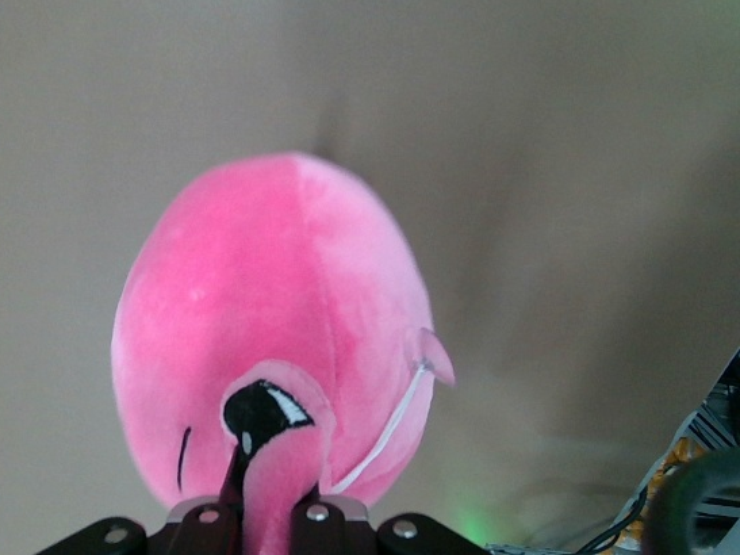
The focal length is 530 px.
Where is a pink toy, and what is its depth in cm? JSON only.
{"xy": [275, 298], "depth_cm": 16.9}
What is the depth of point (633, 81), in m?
0.557
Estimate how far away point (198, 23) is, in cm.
50.6
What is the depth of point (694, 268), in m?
0.667
